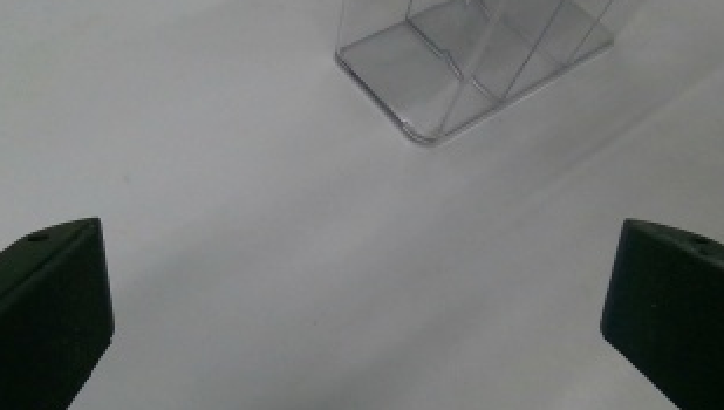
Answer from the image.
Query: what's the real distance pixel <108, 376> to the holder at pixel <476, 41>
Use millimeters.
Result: roughly 149 millimetres
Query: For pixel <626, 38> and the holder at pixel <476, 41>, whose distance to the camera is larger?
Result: pixel <626, 38>
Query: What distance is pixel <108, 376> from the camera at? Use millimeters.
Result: roughly 131 millimetres
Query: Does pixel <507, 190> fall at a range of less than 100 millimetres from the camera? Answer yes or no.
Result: no
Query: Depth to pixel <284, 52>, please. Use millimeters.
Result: roughly 209 millimetres
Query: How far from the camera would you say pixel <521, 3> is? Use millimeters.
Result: roughly 167 millimetres
